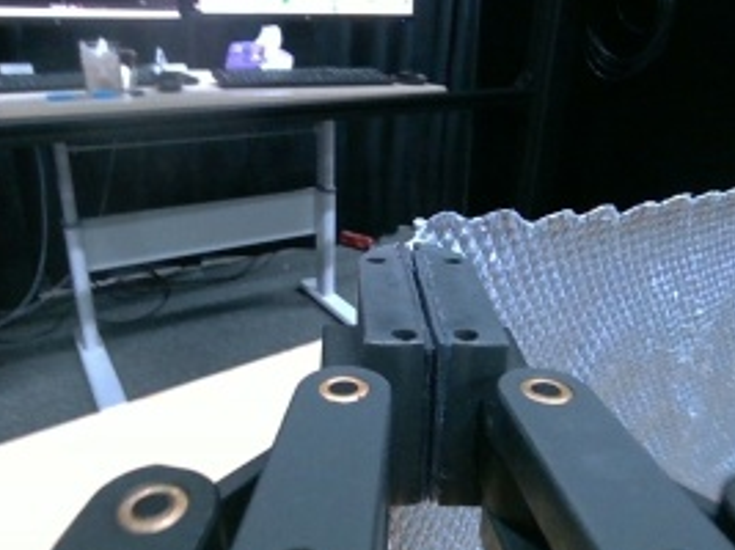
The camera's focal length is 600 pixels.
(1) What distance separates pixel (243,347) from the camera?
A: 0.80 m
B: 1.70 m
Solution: B: 1.70 m
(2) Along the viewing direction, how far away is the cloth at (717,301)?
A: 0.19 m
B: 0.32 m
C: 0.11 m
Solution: A: 0.19 m
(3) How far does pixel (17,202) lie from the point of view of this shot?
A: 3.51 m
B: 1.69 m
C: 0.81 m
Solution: B: 1.69 m
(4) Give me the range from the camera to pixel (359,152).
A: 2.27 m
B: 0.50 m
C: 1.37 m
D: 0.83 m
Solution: A: 2.27 m
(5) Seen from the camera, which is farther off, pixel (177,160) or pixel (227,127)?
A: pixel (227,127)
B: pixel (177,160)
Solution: B: pixel (177,160)
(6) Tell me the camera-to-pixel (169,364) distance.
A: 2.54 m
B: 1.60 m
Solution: B: 1.60 m
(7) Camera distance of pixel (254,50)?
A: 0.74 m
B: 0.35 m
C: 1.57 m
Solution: C: 1.57 m
